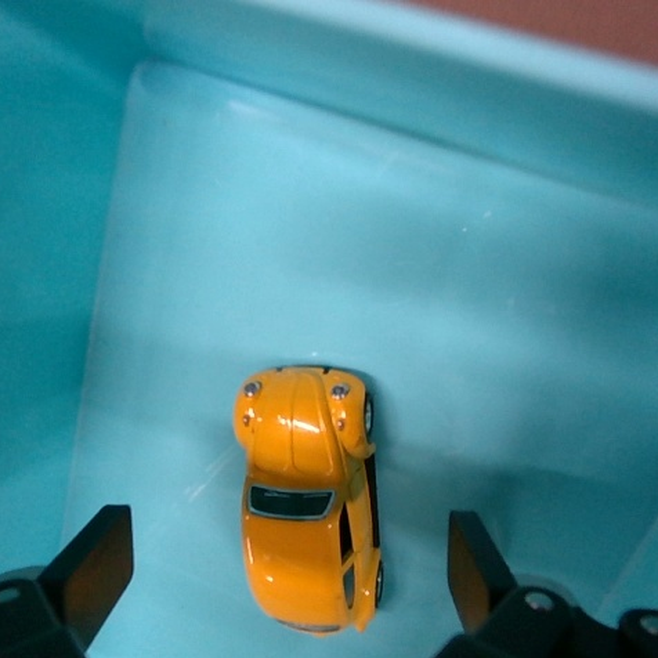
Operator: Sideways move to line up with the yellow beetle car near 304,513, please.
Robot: right: 0.4 cm
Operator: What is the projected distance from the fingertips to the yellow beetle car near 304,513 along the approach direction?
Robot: about 1.0 cm
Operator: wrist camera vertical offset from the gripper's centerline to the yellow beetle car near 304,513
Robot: up: 0.4 cm
